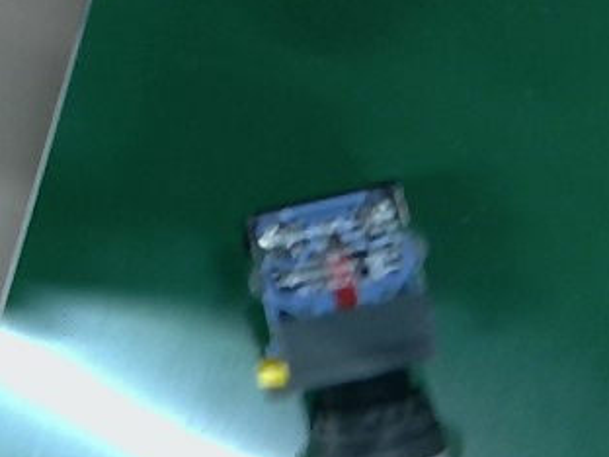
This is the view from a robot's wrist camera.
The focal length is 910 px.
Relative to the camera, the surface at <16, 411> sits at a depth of 0.209 meters.
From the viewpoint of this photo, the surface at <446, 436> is 0.216 meters away.
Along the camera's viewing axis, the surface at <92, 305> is 0.207 meters out.
